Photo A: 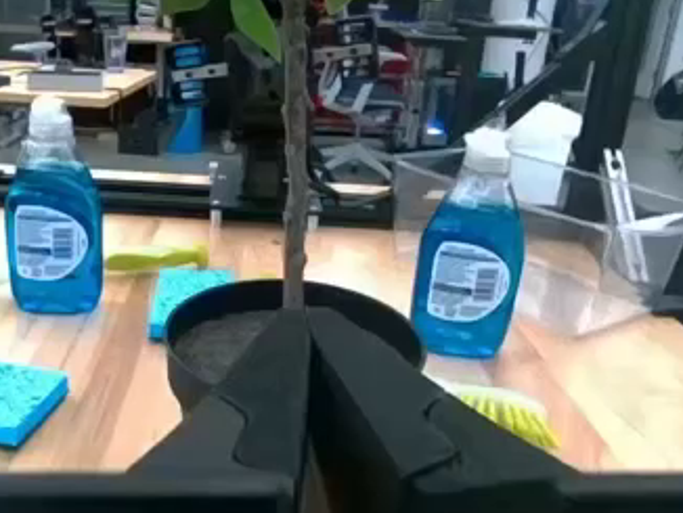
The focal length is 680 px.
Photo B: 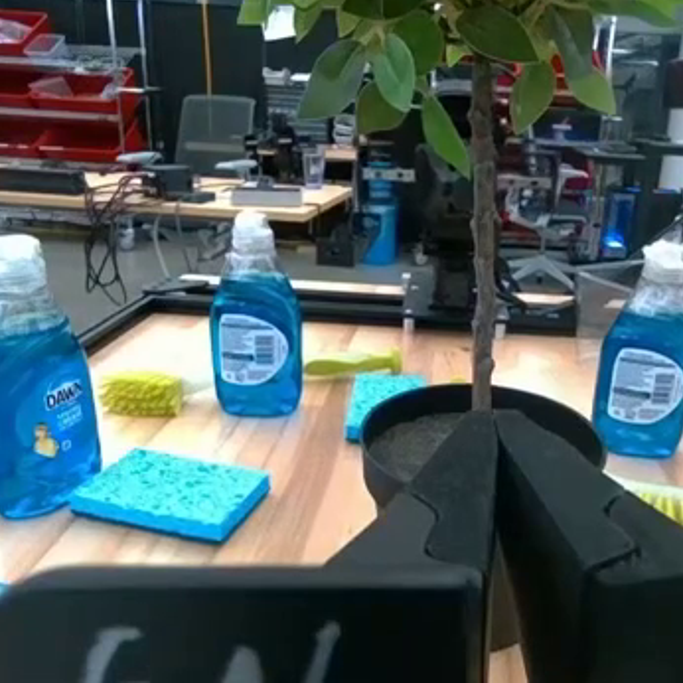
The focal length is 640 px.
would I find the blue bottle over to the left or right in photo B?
Right
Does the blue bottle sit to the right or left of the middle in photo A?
Right
